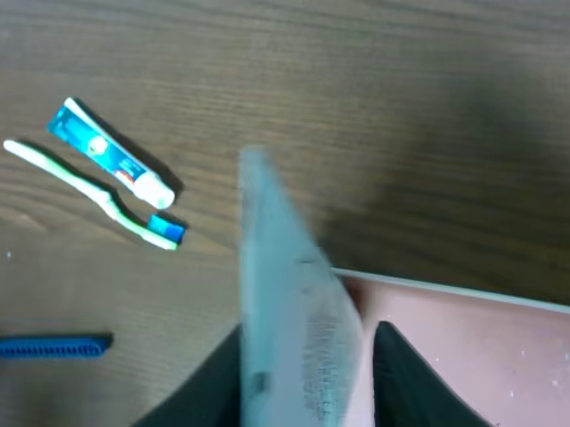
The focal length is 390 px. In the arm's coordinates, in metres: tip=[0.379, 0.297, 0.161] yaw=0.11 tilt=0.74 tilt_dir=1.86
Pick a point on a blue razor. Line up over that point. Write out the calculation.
Blue razor: pixel (37, 348)
Spot straight below the gripper: (355, 339)
Gap right in the image ≈ -0.224 m
Gap up in the image ≈ -0.009 m
Image right, in the arm's axes = (cos(yaw), sin(yaw)) = (cos(0.11), sin(0.11)) = (0.994, 0.110)
Image up, in the arm's axes = (-sin(yaw), cos(yaw)) = (-0.110, 0.994)
Move = gap right · image right + gap up · image up = -0.224 · (0.994, 0.110) + (-0.009) · (-0.110, 0.994) = (-0.222, -0.034) m
Target = tip + move = (0.379, 0.297) + (-0.222, -0.034) = (0.157, 0.263) m
Distance to move = √((-0.222)² + (-0.034)²) = 0.225 m
Lined up to begin with (within 0.02 m)? 0.225 ≥ 0.02, so no
